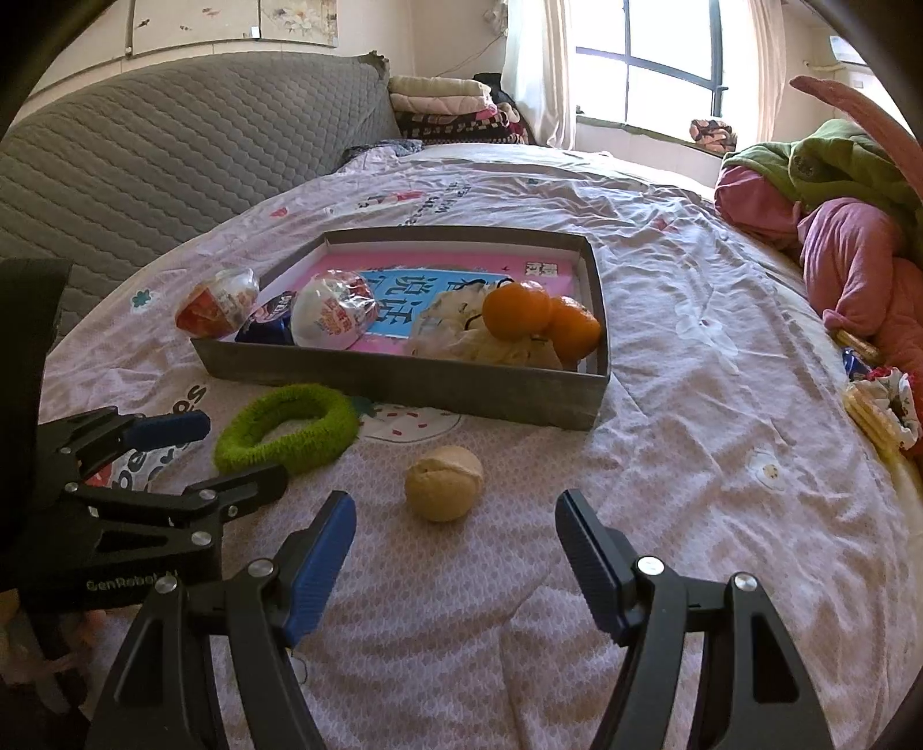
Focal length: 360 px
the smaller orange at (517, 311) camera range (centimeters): 17.7
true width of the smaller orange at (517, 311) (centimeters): 3.8
